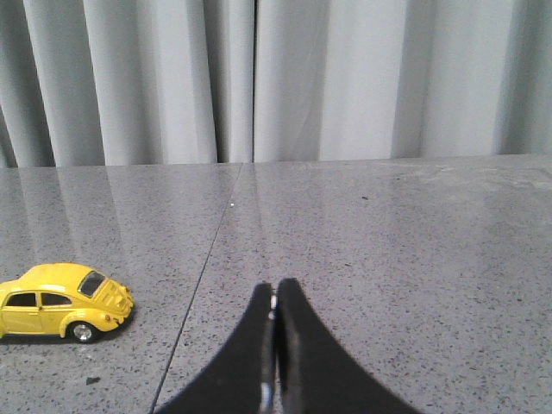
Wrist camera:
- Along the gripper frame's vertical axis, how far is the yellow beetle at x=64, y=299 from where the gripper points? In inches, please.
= down 3.4
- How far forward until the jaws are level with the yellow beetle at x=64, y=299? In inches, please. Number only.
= 5.3
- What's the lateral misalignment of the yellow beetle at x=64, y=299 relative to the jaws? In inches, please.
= left 5.4
